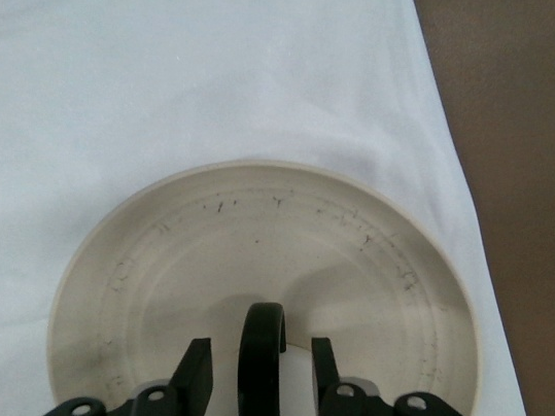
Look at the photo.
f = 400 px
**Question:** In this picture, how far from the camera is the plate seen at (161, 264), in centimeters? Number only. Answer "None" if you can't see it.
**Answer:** 22.3

